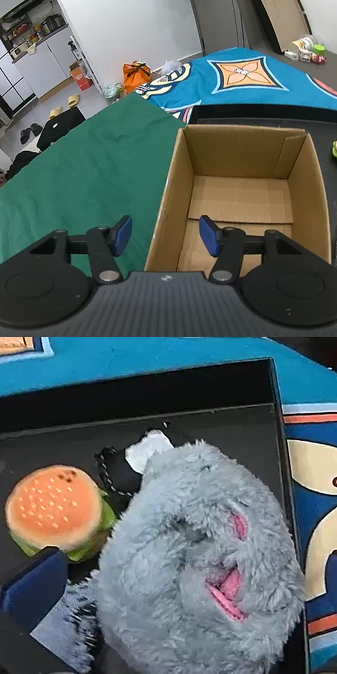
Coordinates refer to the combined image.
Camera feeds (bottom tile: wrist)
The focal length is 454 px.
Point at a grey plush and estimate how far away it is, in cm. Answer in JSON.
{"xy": [202, 560], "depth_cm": 15.0}
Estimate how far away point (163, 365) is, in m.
0.346
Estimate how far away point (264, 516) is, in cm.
15.6
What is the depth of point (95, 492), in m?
0.223
